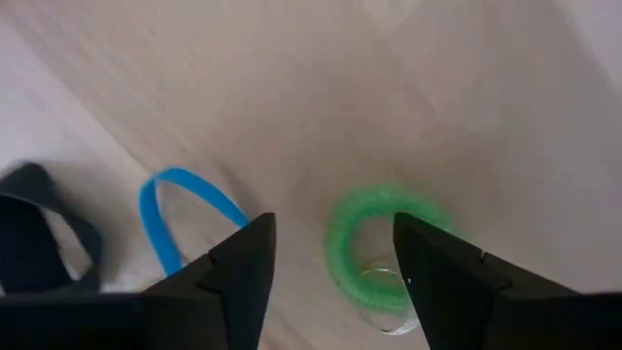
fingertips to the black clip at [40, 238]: 0.11 m left, 0.01 m down and 0.01 m forward.
